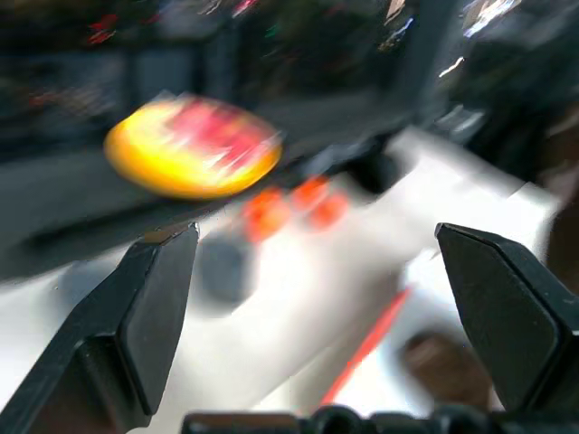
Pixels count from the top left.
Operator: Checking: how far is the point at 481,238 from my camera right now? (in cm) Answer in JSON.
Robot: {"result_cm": 8.5}
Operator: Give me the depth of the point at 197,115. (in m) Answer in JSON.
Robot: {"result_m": 0.435}
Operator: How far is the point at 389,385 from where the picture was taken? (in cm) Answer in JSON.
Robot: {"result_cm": 33.8}
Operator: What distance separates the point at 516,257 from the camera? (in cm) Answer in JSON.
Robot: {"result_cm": 7.5}
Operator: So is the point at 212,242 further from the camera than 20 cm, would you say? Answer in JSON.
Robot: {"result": true}
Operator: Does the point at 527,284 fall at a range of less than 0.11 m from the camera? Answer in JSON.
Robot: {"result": true}
